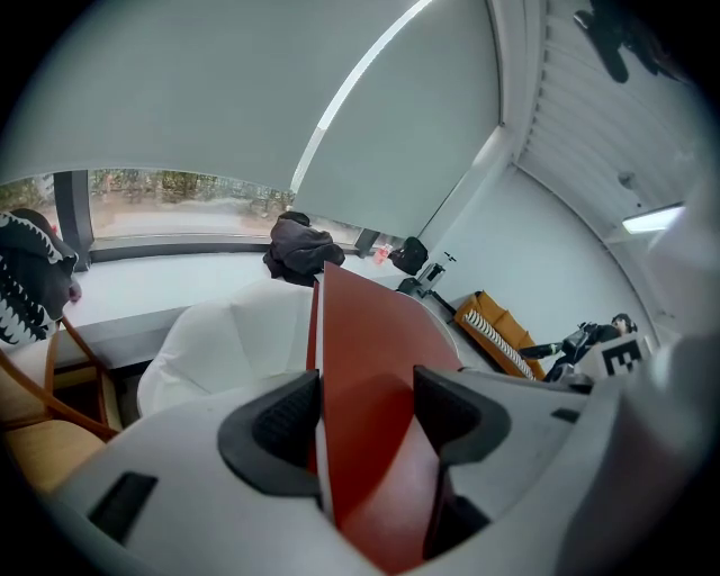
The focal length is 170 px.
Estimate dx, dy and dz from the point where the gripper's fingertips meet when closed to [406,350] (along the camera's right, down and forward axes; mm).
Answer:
(22, -9, 2)

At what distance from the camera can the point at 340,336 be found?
0.327ft

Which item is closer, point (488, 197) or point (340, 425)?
point (340, 425)

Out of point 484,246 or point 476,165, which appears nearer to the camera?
point 476,165

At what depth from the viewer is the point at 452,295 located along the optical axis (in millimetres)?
2726

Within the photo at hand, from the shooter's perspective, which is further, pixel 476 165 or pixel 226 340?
pixel 476 165

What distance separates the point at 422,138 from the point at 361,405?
1.29 m

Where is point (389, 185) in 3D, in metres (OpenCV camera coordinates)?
(0.172, -0.643, 0.974)

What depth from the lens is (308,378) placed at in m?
0.07

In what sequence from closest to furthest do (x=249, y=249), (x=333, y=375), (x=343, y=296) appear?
1. (x=333, y=375)
2. (x=343, y=296)
3. (x=249, y=249)

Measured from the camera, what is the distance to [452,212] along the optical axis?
5.807 feet

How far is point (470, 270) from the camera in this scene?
249.5cm

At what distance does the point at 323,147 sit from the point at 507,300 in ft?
10.24

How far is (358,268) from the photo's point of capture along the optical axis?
4.118 feet

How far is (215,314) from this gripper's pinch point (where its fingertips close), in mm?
527

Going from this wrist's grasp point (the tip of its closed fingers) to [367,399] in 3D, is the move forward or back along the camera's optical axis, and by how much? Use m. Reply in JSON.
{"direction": "back", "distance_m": 0.030}

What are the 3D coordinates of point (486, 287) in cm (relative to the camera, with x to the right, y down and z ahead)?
(201.0, 1.2, 240.9)

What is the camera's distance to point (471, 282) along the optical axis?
252.1 cm

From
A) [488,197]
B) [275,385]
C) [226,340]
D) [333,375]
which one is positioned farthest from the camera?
[488,197]

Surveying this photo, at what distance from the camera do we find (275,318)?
0.54 metres

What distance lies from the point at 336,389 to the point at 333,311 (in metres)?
0.05

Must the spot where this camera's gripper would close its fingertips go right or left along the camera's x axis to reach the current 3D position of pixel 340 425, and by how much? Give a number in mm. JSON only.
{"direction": "left", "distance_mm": 18}

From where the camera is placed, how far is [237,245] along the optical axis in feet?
2.25

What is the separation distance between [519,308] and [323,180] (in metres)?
3.20

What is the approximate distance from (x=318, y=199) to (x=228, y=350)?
0.70m

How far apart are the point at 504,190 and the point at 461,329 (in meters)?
2.29

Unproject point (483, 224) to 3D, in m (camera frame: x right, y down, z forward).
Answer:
(1.900, -0.984, 2.270)
